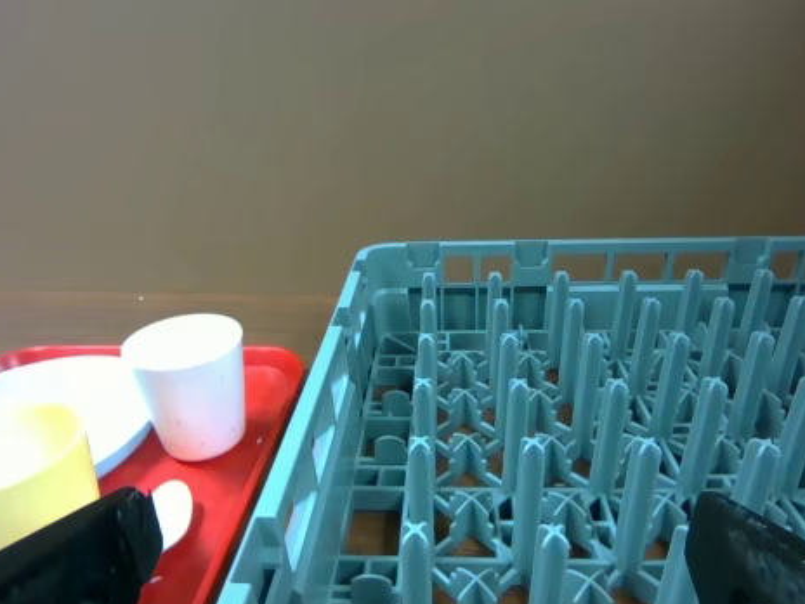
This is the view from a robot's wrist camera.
(1) what's the side-to-side gap from the fingers to the red tray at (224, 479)
Measure in m. Round it.
Solution: left by 0.13
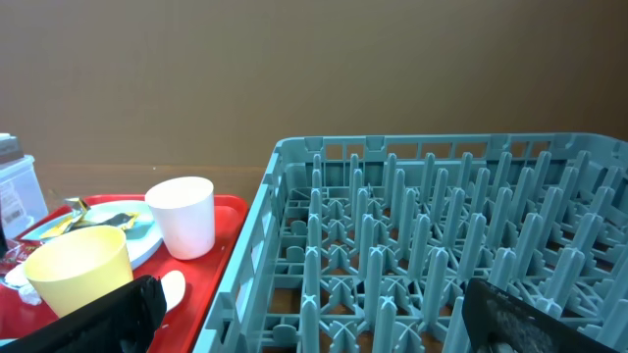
(2) what's the side-to-side gap from the fingers to the cup at (180, 199)
Measure in m. Round it.
Solution: left by 0.15
